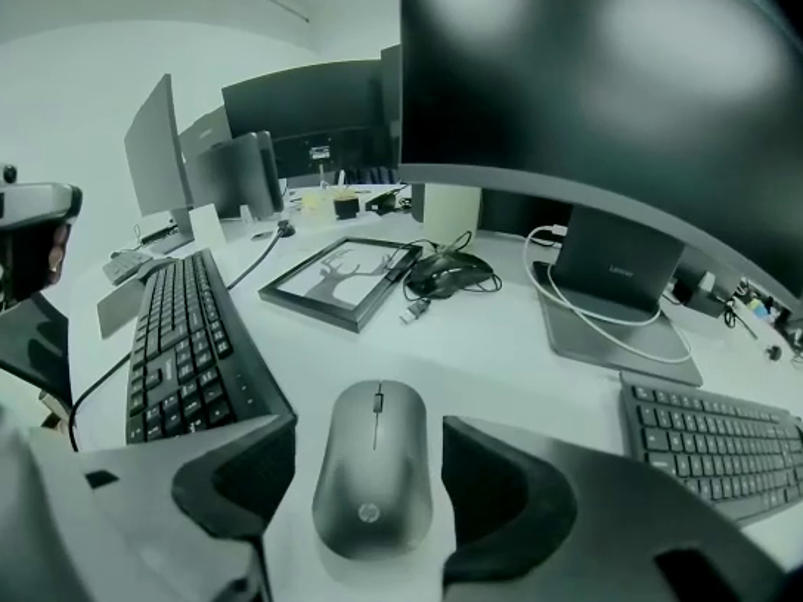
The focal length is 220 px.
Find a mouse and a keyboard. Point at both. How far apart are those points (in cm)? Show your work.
Mouse: pixel (442, 273), depth: about 24.4 cm
Keyboard: pixel (200, 374), depth: about 15.6 cm
Gap in the image plane: about 24.3 cm
Depth gap = 24.4 - 15.6 = 8.8 cm
Straight-line distance = sqrt(gap in the image plane^2 + depth gap^2) = sqrt(24.3^2 + 8.8^2) = 25.8 cm
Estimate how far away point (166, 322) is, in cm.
21.1
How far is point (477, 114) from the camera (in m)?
0.133
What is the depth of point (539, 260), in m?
0.309
